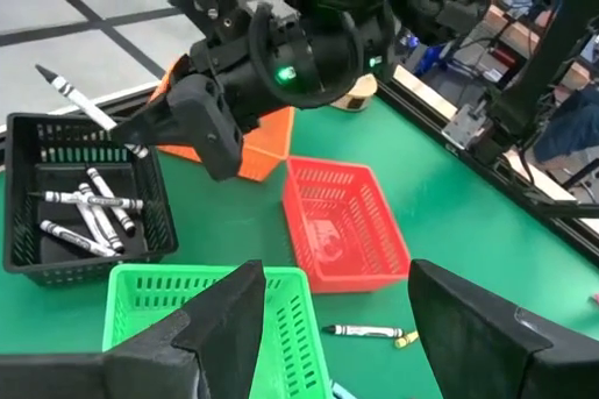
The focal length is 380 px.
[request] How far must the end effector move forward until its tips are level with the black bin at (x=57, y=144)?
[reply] 25.0 cm
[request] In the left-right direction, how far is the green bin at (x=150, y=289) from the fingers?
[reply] 13.0 cm to the left
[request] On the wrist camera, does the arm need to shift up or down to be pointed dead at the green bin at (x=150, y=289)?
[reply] down
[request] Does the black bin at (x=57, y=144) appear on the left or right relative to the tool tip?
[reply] left
